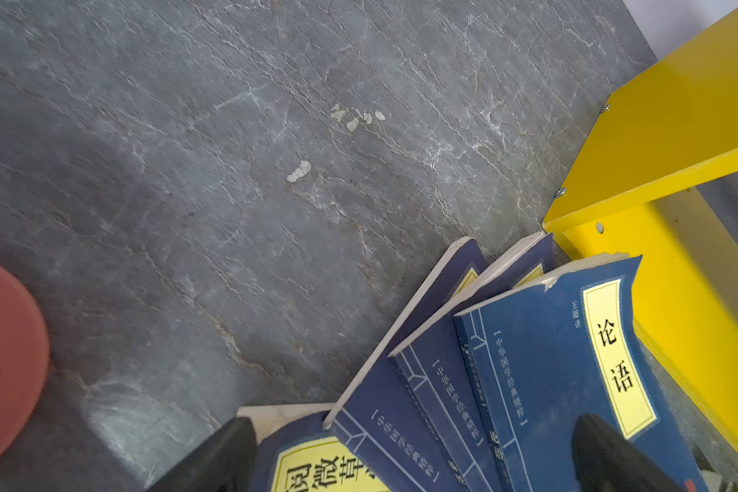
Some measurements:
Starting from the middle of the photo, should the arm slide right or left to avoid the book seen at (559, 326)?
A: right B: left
B
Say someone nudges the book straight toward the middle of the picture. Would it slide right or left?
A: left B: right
A
